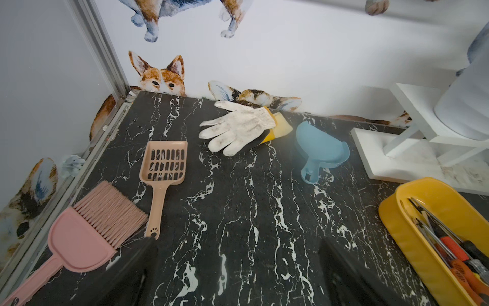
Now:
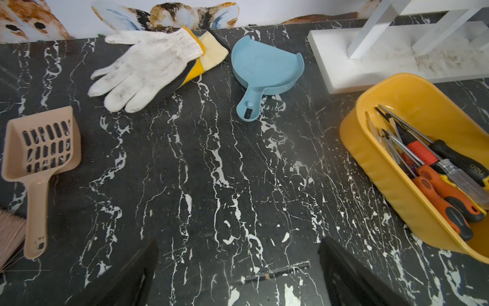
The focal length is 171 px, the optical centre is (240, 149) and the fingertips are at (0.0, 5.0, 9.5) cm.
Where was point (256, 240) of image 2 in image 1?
[308, 284]
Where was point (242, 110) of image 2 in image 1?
[303, 174]
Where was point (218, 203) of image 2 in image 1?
[278, 241]
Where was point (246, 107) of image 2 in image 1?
[306, 172]
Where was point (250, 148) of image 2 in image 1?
[305, 204]
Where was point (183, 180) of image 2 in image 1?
[253, 215]
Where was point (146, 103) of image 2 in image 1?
[236, 151]
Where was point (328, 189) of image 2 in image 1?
[369, 257]
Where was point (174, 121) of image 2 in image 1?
[250, 168]
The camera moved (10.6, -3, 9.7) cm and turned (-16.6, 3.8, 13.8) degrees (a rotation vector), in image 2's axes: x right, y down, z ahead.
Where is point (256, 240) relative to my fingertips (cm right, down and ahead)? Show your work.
Same point in image 1: (308, 284)
Lens distortion: small
Without the rotation = (308, 284) rotated by (16.6, -3.8, -13.8) degrees = (306, 201)
Disparity in x = 306 − 256 = 50 px
Pixels from centre = 306 − 240 = 66 px
Depth = (focal length × move right − pixels from centre × move ahead) / disparity = (171 × 10.6 − 66 × 9.7) / 50 = (1812.6 − 640.2) / 50 = 1172.4 / 50 = 23.4 cm
Right of the camera ≈ 2.2 cm
Down from the camera ≈ 11.7 cm
From the fingertips = (right, down, depth) − fingertips = (2.2, 11.7, 23.4) − (0.0, 5.0, 9.5) = (2.2, 6.7, 13.9) cm
Between the fingers? no
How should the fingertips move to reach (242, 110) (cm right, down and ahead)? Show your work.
Same point in image 1: (303, 174)
Lens distortion: small
Without the rotation = (303, 174) rotated by (16.6, -3.8, -13.8) degrees = (289, 110)
Disparity in x = 289 − 242 = 47 px
Pixels from centre = 289 − 240 = 49 px
Depth = (focal length × move right − pixels from centre × move ahead) / disparity = (171 × 10.6 − 49 × 9.7) / 47 = (1812.6 − 475.3) / 47 = 1337.3 / 47 = 28.5 cm
Right of the camera ≈ 0.3 cm
Down from the camera ≈ -6.1 cm
From the fingertips = (right, down, depth) − fingertips = (0.3, -6.1, 28.5) − (0.0, 5.0, 9.5) = (0.3, -11.1, 19.0) cm
Between the fingers? no
